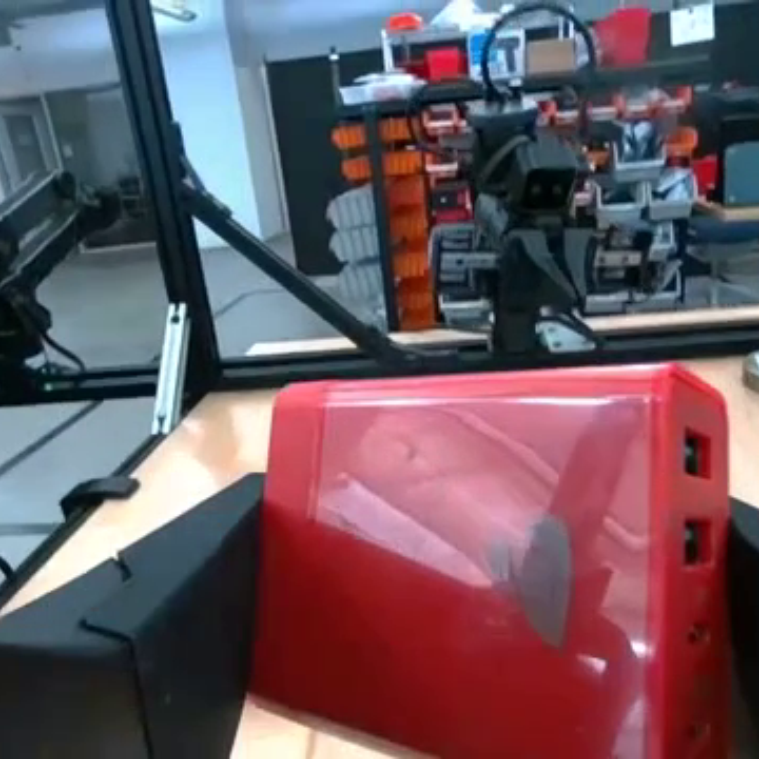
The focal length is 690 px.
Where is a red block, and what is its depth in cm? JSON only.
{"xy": [496, 604], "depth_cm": 7.8}
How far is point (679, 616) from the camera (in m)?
0.072
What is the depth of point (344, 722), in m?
0.083
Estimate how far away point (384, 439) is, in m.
0.087
